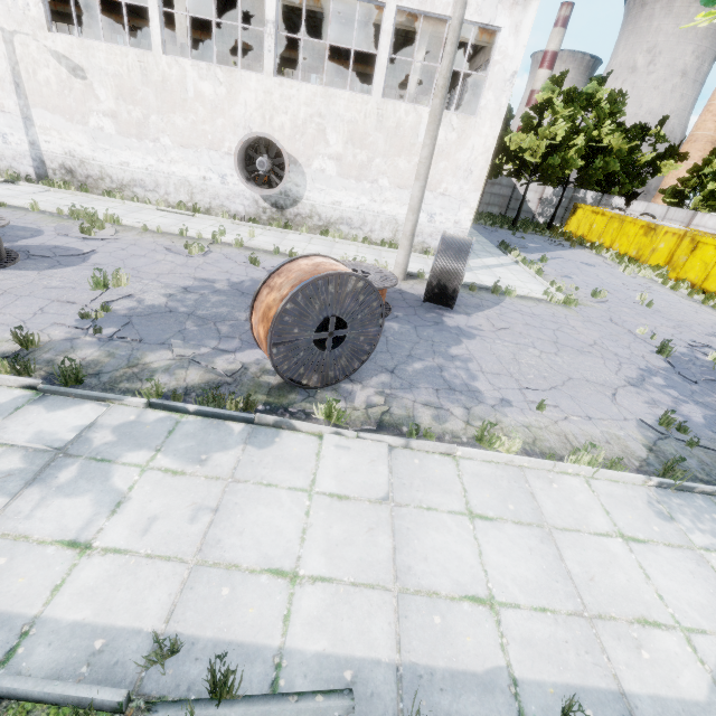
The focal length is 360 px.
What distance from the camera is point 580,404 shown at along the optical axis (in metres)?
7.23

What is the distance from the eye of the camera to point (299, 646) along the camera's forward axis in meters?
3.04

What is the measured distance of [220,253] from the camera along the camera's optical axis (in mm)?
11672

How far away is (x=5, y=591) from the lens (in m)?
3.03

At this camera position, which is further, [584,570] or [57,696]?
[584,570]

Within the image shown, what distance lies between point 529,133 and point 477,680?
111 feet

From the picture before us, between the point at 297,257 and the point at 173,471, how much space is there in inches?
137

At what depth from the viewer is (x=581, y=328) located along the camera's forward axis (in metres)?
11.2

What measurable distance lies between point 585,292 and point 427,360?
37.5ft

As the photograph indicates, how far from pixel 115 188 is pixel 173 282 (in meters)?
10.3

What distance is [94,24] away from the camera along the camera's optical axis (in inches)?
1059

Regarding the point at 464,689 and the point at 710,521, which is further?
the point at 710,521

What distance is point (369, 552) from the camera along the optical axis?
12.6ft

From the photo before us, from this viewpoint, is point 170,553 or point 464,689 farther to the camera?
point 170,553

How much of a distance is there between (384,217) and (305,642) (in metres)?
15.3

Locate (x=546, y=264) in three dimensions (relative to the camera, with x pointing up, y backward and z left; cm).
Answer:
(497, -1905, -1003)

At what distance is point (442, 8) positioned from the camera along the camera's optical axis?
12.2m

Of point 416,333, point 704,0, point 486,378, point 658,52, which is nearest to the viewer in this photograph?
point 704,0

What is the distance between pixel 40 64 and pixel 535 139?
28.5 m

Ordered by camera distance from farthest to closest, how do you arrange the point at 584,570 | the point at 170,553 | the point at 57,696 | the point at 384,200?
1. the point at 384,200
2. the point at 584,570
3. the point at 170,553
4. the point at 57,696

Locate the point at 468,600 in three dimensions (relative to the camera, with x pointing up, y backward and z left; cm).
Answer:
(-243, -359, -110)

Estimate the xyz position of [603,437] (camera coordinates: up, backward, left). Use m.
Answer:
(-1.42, -6.36, -4.36)

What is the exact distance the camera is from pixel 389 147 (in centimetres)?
1431
